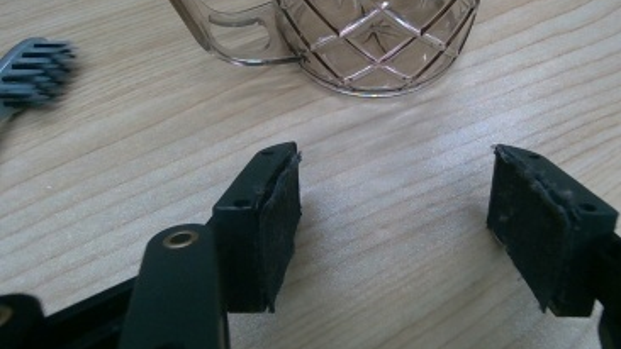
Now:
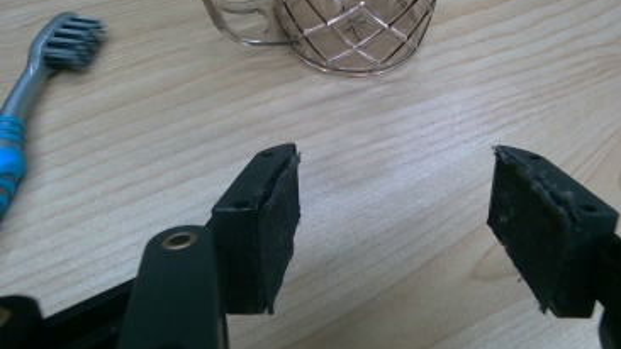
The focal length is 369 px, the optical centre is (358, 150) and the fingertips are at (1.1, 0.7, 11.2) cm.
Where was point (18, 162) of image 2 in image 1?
out of view
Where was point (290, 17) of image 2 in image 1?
[294, 28]
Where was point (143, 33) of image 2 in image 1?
[125, 56]
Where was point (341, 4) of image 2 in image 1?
[360, 5]
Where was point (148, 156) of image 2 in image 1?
[123, 213]
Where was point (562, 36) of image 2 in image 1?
out of view
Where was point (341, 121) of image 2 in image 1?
[363, 158]
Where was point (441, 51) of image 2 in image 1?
[489, 57]
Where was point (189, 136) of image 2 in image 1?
[174, 187]
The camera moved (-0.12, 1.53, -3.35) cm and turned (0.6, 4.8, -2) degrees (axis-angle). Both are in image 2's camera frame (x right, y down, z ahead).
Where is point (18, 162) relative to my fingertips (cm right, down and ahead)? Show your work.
Match in image 1: out of view, so can't triangulate
Depth by eye ≈ 11.9 cm
Right of the camera = (x - centre x) * depth / focal length = (18 - 358) * 11.9 / 369 = -11.0 cm
Down from the camera = (y - centre y) * depth / focal length = (162 - 150) * 11.9 / 369 = 0.4 cm
Offset = (right, down, depth) - fingertips = (-11.0, 0.4, 11.9) - (1.1, 0.7, 11.2) = (-12.1, -0.3, 0.7) cm
Between the fingers? no
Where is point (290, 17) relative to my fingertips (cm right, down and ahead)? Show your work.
Match in image 1: (294, 28)
Lens distortion: small
With the camera's turn undone = (294, 28) rotated by (-0.6, -4.8, 2) degrees = (266, 27)
Disparity in x = 266 - 290 = -24 px
Pixels from centre = 266 - 358 = -92 px
Depth = (focal length * move right - pixels from centre * move ahead) / disparity = (369 * (-0.12) - (-92) * (-3.35)) / (-24) = (-44.28 - 308.2) / (-24) = -352.48 / (-24) = 14.7 cm
Right of the camera = (x - centre x) * depth / focal length = (290 - 358) * 14.7 / 369 = -2.7 cm
Down from the camera = (y - centre y) * depth / focal length = (17 - 150) * 14.7 / 369 = -5.3 cm
Offset = (right, down, depth) - fingertips = (-2.7, -5.3, 14.7) - (1.1, 0.7, 11.2) = (-3.8, -6.0, 3.5) cm
Between the fingers? no
